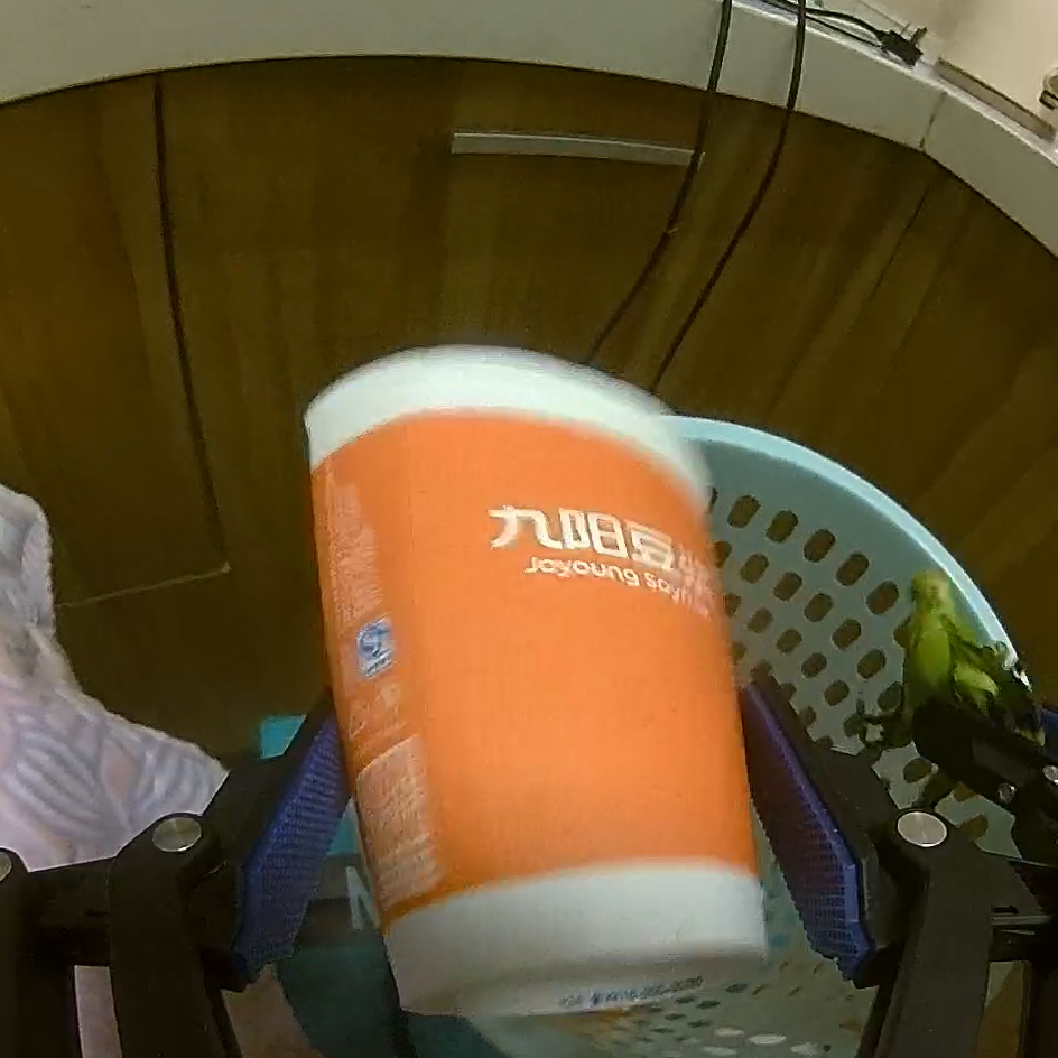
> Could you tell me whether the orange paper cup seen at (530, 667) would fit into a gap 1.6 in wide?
No.
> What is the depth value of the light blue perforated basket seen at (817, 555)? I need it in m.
0.315
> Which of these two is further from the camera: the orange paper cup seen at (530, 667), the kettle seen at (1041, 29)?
kettle
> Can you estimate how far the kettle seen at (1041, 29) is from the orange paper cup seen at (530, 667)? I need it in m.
0.768
